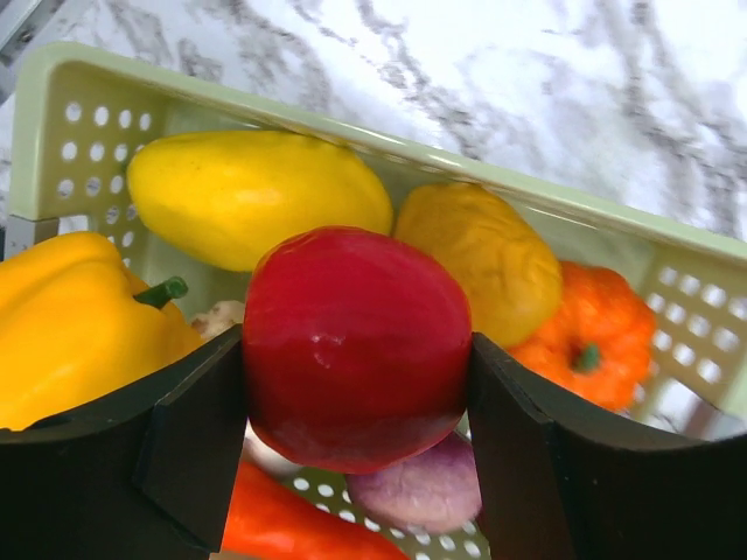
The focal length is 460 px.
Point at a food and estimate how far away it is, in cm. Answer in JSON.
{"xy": [229, 193], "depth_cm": 18.7}
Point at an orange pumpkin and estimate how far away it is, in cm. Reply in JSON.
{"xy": [592, 349], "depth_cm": 20.3}
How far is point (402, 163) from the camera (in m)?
0.23
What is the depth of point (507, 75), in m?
0.23
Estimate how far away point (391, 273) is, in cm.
11.6
